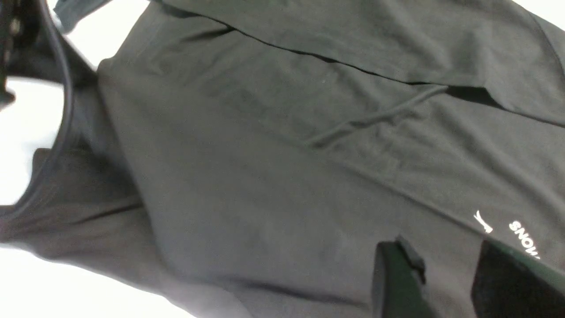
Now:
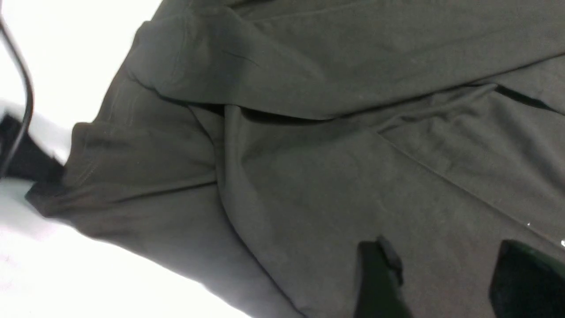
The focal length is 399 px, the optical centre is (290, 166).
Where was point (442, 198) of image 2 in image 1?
[395, 193]
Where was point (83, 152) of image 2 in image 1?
[46, 177]
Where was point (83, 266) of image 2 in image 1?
[40, 289]
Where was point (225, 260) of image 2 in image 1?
[186, 270]
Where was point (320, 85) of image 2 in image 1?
[276, 101]
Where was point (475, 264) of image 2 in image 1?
[430, 252]
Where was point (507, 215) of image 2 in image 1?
[456, 205]
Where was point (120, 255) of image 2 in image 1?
[78, 274]
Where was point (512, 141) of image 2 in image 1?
[454, 139]
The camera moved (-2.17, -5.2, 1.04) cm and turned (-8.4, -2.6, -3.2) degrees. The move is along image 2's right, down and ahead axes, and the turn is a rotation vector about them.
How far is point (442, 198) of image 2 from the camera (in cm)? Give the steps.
Same point in image 1: (395, 193)
Lens distortion: small
With the camera's turn undone = (395, 193) rotated by (8.4, 2.6, 3.2) degrees = (415, 141)
Disparity in y = 141 − 198 = -57 px
Pixels from centre = 141 − 166 = -25 px
Depth = (focal length × move down − pixels from centre × move ahead) ÷ disparity = (399 × (-5.2) − (-25) × 1.04) ÷ (-57) = (-2074.8 − (-26)) ÷ (-57) = -2048.8 ÷ (-57) = 35.9 cm
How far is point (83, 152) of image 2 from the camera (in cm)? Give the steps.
Same point in image 1: (46, 177)
Lens distortion: small
With the camera's turn undone = (46, 177) rotated by (8.4, 2.6, 3.2) degrees = (70, 106)
Disparity in y = 106 − 152 = -46 px
Pixels from centre = 106 − 166 = -60 px
Depth = (focal length × move down − pixels from centre × move ahead) ÷ disparity = (399 × (-5.2) − (-60) × 1.04) ÷ (-46) = (-2074.8 − (-62.4)) ÷ (-46) = -2012.4 ÷ (-46) = 43.7 cm
